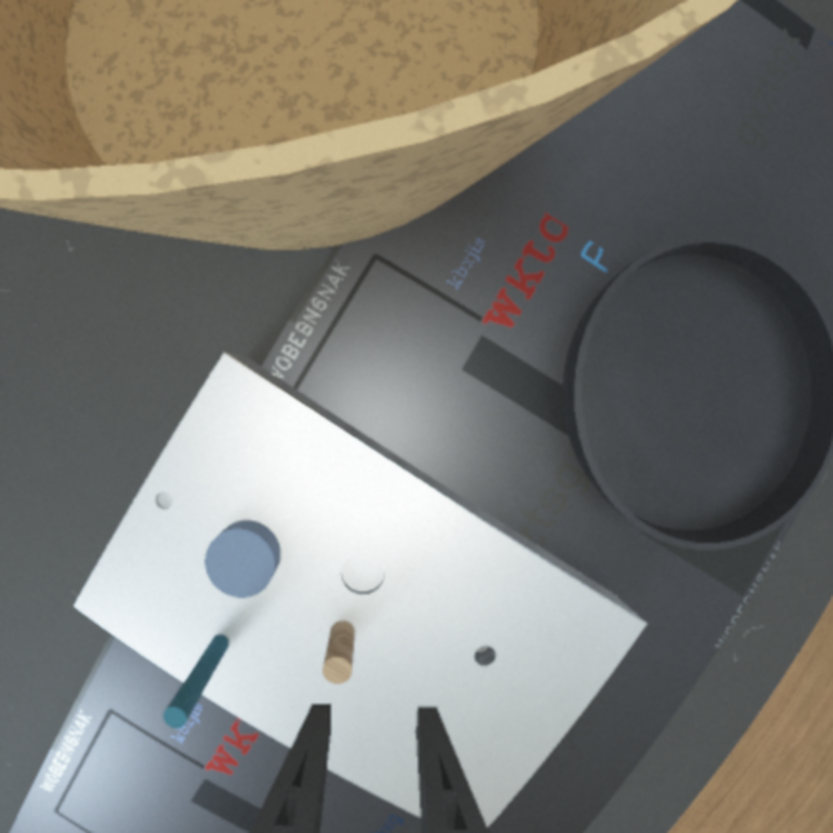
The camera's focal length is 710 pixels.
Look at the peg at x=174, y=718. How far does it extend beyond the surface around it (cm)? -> 5.2
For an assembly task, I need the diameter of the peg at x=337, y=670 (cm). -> 0.8
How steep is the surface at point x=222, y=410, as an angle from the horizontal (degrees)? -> 0
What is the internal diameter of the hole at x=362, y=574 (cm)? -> 1.3
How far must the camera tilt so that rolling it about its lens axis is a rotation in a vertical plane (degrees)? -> 86
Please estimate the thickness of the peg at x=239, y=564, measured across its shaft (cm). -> 2.0
